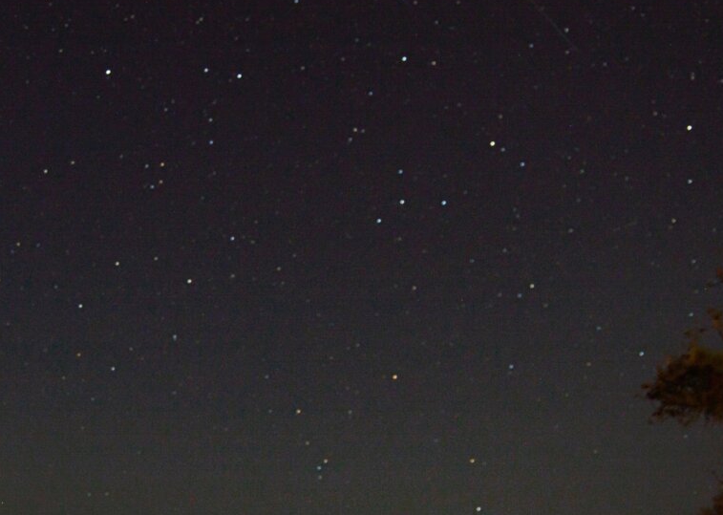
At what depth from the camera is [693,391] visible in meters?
14.4

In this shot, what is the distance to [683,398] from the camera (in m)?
14.5

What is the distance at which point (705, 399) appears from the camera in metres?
14.2

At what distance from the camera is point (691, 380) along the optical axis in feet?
47.2

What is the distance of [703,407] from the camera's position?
1435cm

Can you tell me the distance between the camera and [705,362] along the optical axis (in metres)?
14.0

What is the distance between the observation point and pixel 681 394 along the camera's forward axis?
1449 cm
